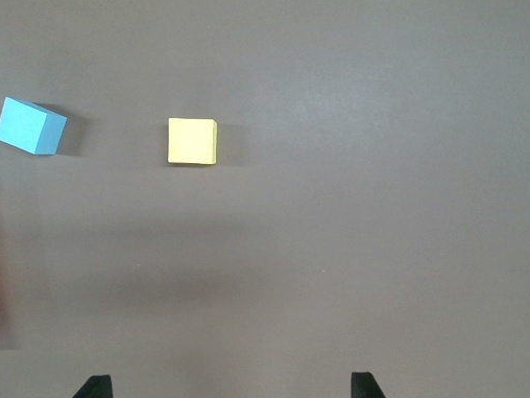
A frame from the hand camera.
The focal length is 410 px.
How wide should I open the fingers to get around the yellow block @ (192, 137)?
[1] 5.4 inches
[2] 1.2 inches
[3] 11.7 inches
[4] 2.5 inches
4
